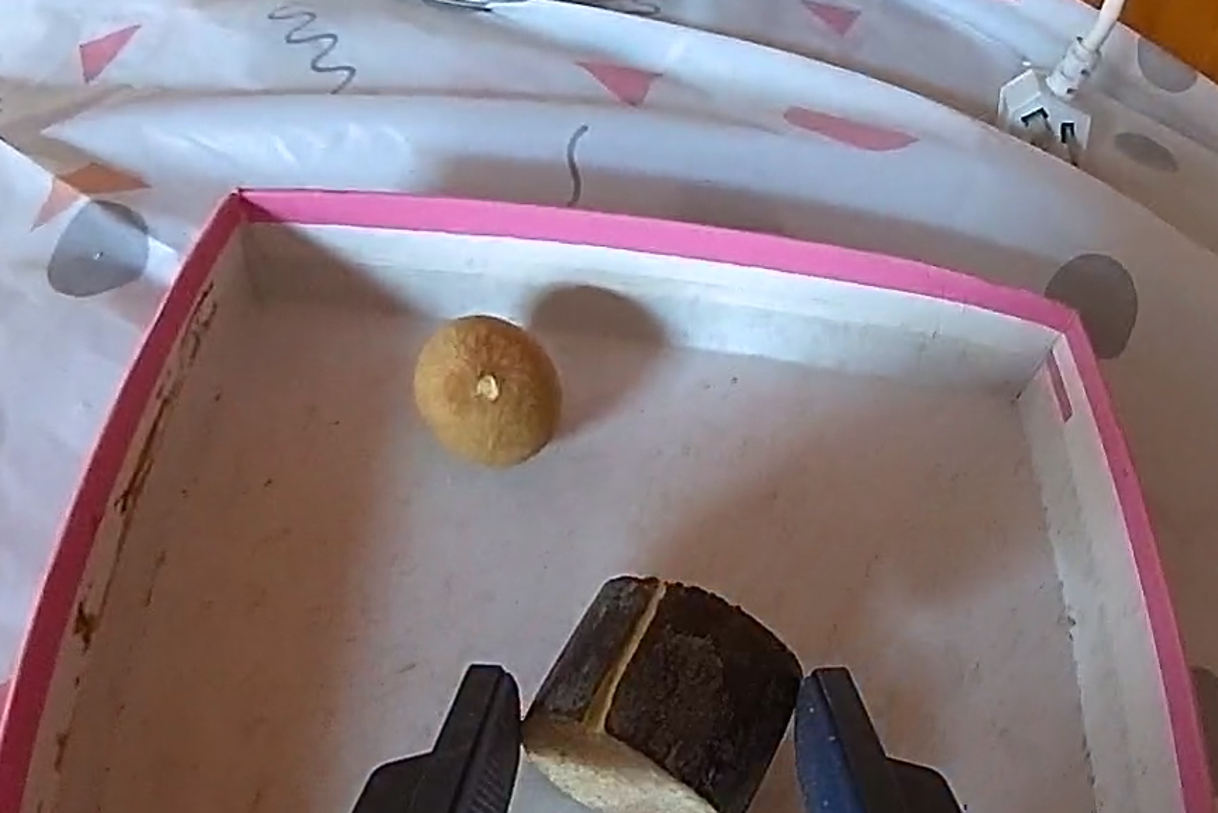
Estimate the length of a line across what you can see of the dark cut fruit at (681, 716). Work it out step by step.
Actual size ≈ 3.2 cm
Edge pixels: (559, 653), (772, 763)
Apparent size = sqrt((772 - 559)^2 + (763 - 653)^2) = 240 px
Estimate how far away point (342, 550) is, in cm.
14.0
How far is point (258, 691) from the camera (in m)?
0.12
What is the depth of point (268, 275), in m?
0.16
